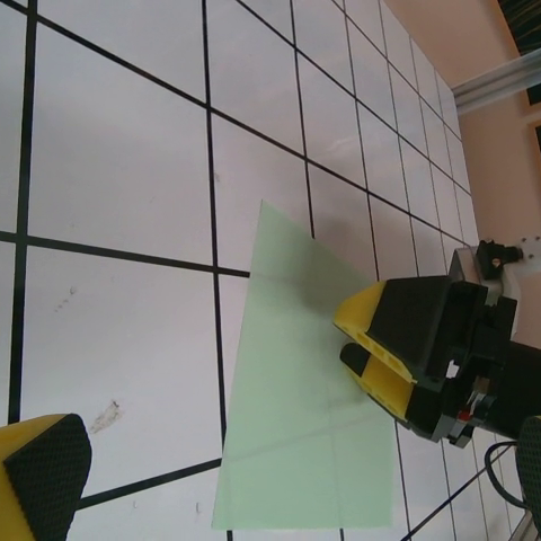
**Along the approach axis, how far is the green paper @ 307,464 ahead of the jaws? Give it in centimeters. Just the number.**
12.7

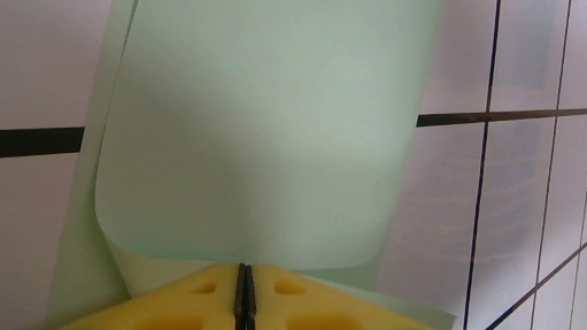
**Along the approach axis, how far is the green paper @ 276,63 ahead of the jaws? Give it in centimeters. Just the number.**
2.4

